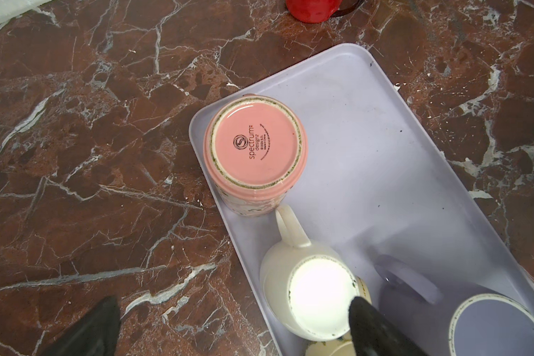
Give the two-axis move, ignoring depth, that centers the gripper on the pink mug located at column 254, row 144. right: 0.7 in, then up: 0.9 in
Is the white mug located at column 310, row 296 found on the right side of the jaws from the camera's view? yes
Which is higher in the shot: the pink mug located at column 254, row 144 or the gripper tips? the pink mug located at column 254, row 144
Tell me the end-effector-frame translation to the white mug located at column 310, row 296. right: 2.2 in, then down: 2.5 in, then forward: 2.2 in
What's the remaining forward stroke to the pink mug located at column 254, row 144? roughly 4.8 in
